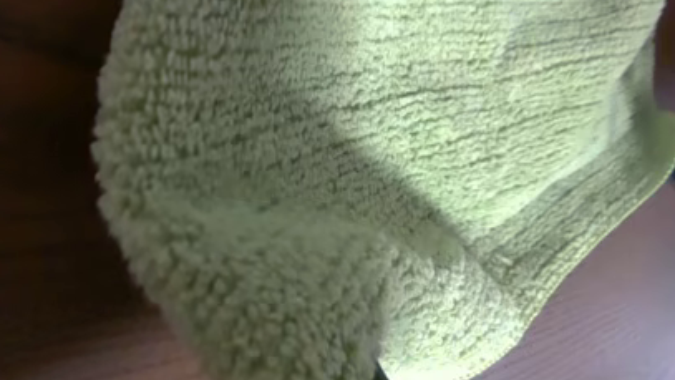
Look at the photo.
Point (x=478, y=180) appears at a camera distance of 0.169 meters.
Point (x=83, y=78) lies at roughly 0.084 meters from the camera.
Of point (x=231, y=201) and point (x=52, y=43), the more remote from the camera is point (x=231, y=201).
